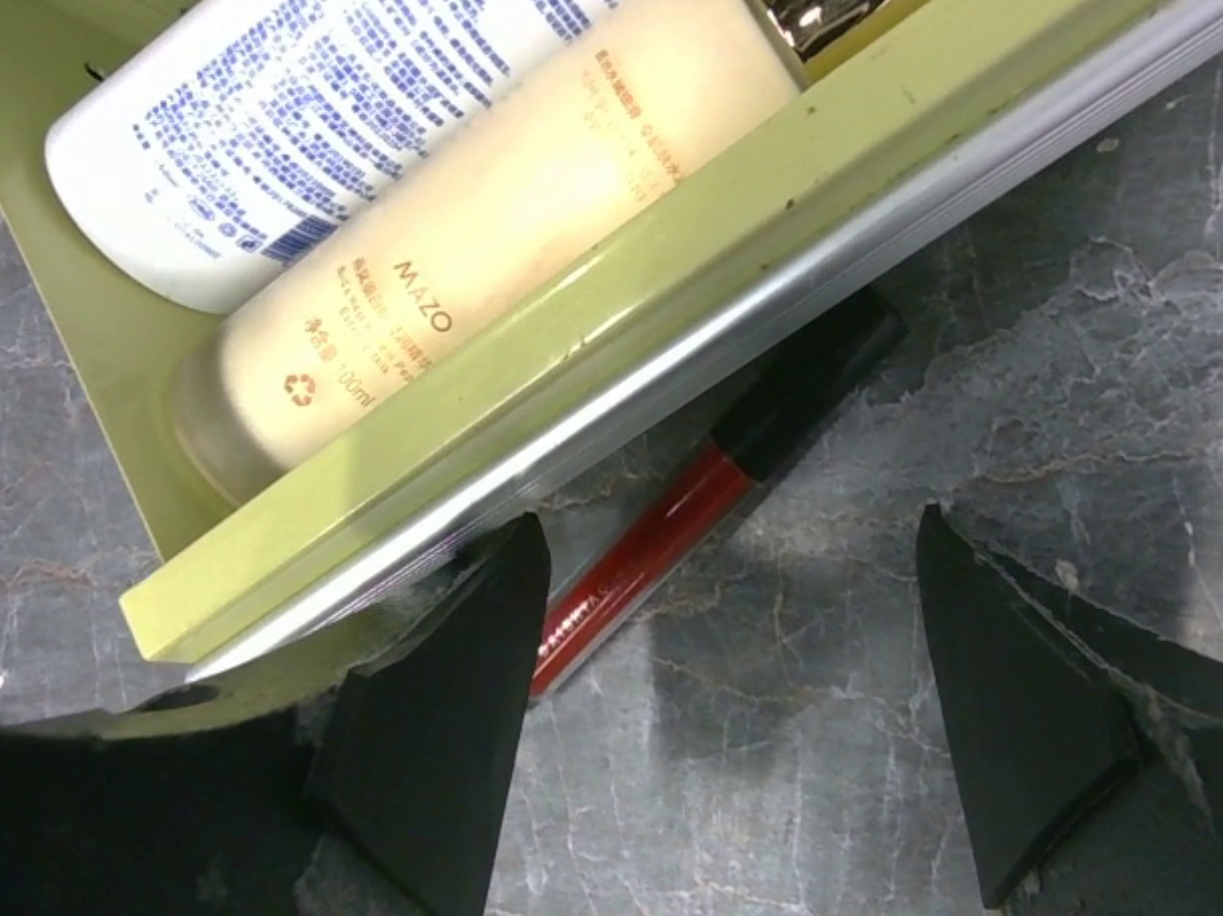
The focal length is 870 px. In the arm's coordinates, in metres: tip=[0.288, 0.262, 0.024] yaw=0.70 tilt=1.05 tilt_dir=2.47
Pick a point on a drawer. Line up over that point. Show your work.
Drawer: pixel (1025, 47)
Where the gripper would land: (759, 535)
Gap right in the picture: about 0.051 m
Gap up in the picture: about 0.046 m
Picture right, in the arm's axes = (cos(yaw), sin(yaw)) = (cos(0.70), sin(0.70)) = (0.765, 0.644)
Picture up, in the arm's axes = (-sin(yaw), cos(yaw)) = (-0.644, 0.765)
Move = gap right * picture right + gap up * picture up = 0.051 * (0.765, 0.644) + 0.046 * (-0.644, 0.765) = (0.009, 0.068) m
New position = tip + move = (0.288, 0.262) + (0.009, 0.068) = (0.297, 0.330) m
Distance to move = sqrt(0.009^2 + 0.068^2) = 0.069 m
Lined up before moving (within 0.02 m)? 0.069 >= 0.02, so no
